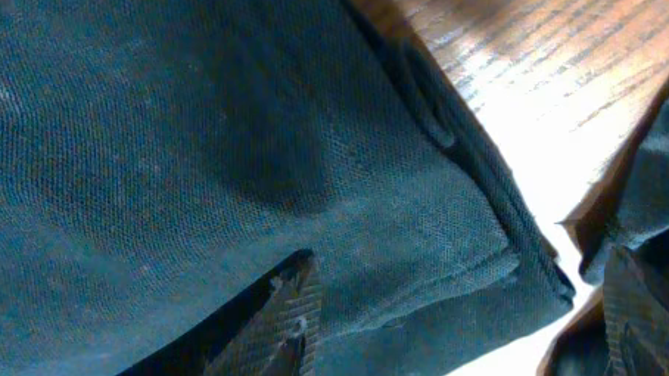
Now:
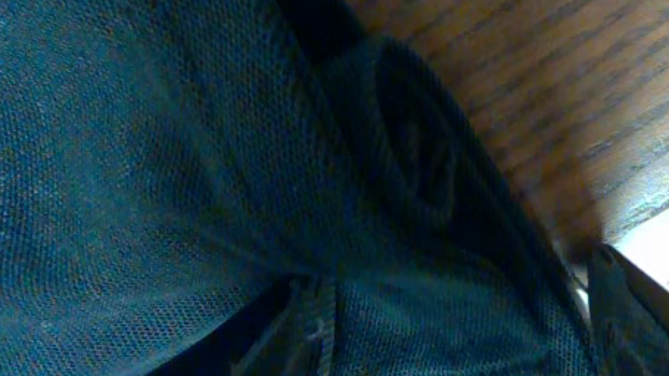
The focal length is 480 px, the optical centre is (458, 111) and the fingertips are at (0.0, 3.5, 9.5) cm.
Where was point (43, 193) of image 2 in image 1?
[145, 168]
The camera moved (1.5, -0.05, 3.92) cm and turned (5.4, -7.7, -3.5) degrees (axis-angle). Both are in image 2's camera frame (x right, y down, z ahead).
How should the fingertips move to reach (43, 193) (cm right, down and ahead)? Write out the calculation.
Same point in image 1: (145, 168)
Lens distortion: small
Without the rotation = (145, 168) rotated by (-5.4, 7.7, 3.5) degrees = (223, 192)
Disparity in x = 223 - 43 = 180 px
Pixels from centre = 223 - 458 = -235 px
Depth = (focal length · move right - pixels from centre · move ahead) / disparity = (480 · 1.5 - (-235) · 3.92) / 180 = (720 - (-921.2)) / 180 = 1641.2 / 180 = 9.1 cm
Right of the camera = (x - centre x) · depth / focal length = (43 - 458) · 9.1 / 480 = -7.9 cm
Down from the camera = (y - centre y) · depth / focal length = (193 - 111) · 9.1 / 480 = 1.6 cm
Offset = (right, down, depth) - fingertips = (-7.9, 1.6, 9.1) - (0.0, 3.5, 9.5) = (-7.9, -1.9, -0.4) cm
If I closed now, would that point be between the fingertips? no
